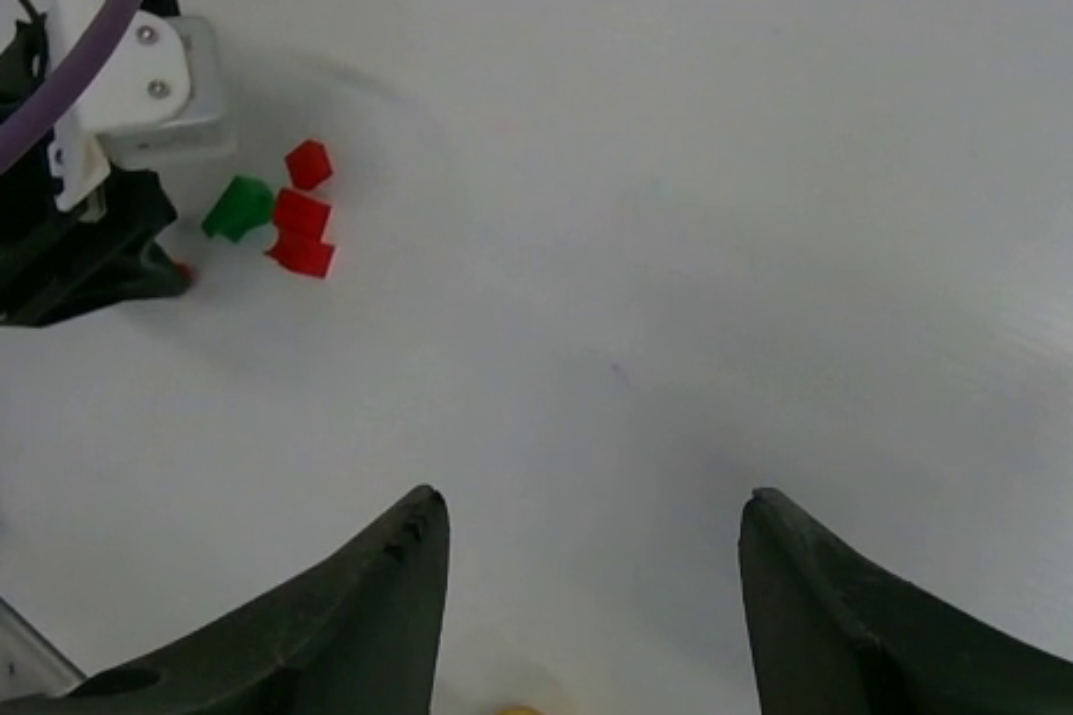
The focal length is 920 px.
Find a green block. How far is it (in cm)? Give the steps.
Pixel: (247, 205)
Endpoints: (224, 236), (262, 183)
Size in the image = sqrt((262 - 224)^2 + (236 - 183)^2) = 65 px
True size ≈ 3.0 cm
Distance from the camera = focal length * true size / size in the image = 920 * 3.0 / 65 = 42.5 cm
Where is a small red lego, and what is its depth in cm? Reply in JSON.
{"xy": [308, 165], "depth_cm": 40.4}
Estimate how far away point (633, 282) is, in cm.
34.1
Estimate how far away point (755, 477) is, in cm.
31.8
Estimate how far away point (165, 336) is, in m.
0.45
